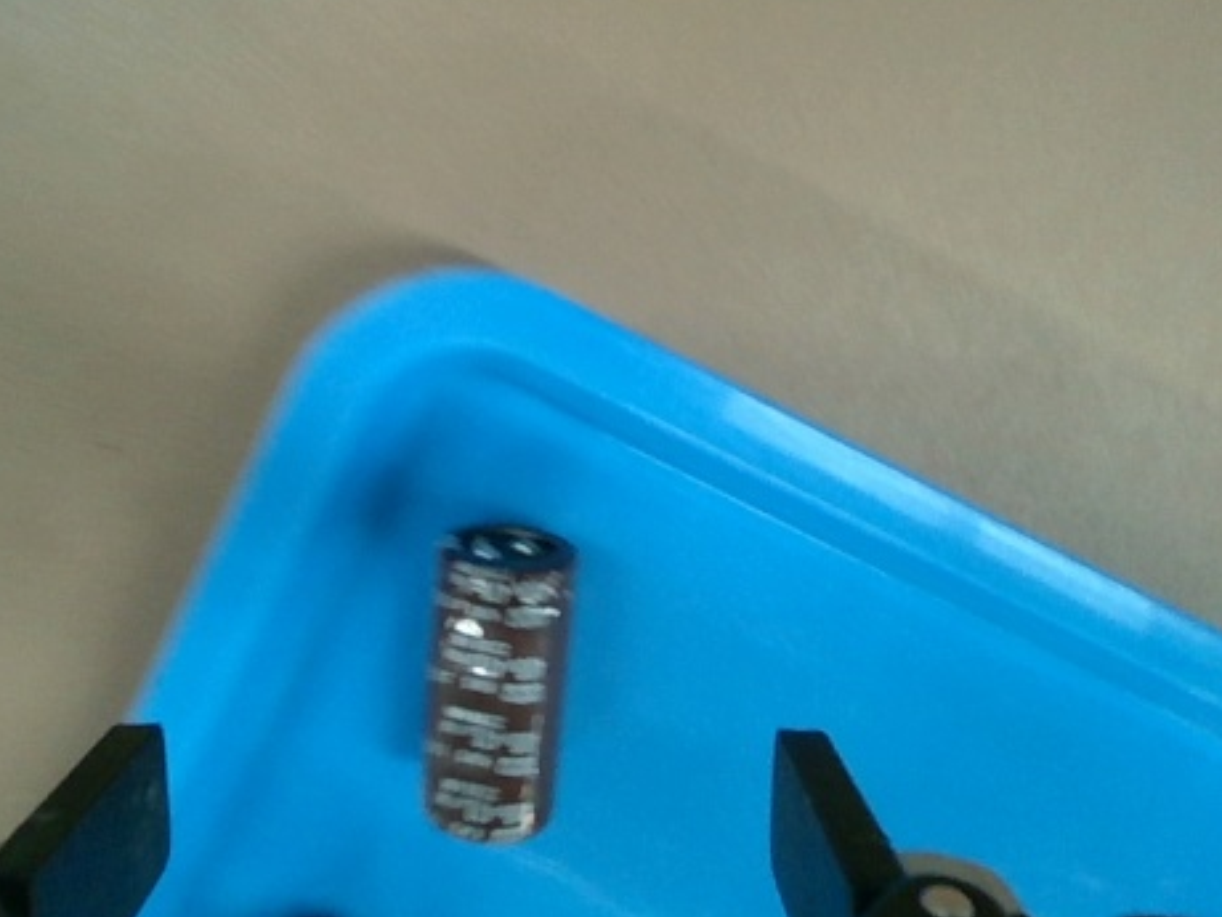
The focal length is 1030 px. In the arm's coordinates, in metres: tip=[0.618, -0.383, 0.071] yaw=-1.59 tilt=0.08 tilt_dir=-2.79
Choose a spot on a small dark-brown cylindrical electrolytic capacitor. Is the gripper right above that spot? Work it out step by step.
Small dark-brown cylindrical electrolytic capacitor: pixel (506, 578)
Where the gripper would land: (476, 673)
Error right in the picture ≈ 0.006 m
Error up in the picture ≈ 0.019 m
Picture right, in the arm's axes = (cos(yaw), sin(yaw)) = (cos(-1.59), sin(-1.59)) = (-0.019, -1.000)
Picture up, in the arm's axes = (-sin(yaw), cos(yaw)) = (1.000, -0.019)
Move = error right × picture right + error up × picture up = 0.006 × (-0.019, -1.000) + 0.019 × (1.000, -0.019) = (0.019, -0.006) m
Target = tip + move = (0.618, -0.383) + (0.019, -0.006) = (0.637, -0.389) m
Length of the move = √(0.019² + (-0.006)²) = 0.01992 m
Lined up (within 0.02 m)? 0.01992 < 0.02, so yes
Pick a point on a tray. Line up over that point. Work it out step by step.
Tray: pixel (1037, 724)
Where the gripper would land: (476, 673)
Error right in the picture ≈ 0.129 m
Error up in the picture ≈ -0.029 m
Picture right, in the arm's axes = (cos(yaw), sin(yaw)) = (cos(-1.59), sin(-1.59)) = (-0.019, -1.000)
Picture up, in the arm's axes = (-sin(yaw), cos(yaw)) = (1.000, -0.019)
Move = error right × picture right + error up × picture up = 0.129 × (-0.019, -1.000) + (-0.029) × (1.000, -0.019) = (-0.031, -0.128) m
Target = tip + move = (0.618, -0.383) + (-0.031, -0.128) = (0.587, -0.511) m
Length of the move = √((-0.031)² + (-0.128)²) = 0.132 m
Lined up before the move (within 0.02 m)? 0.132 ≥ 0.02, so no
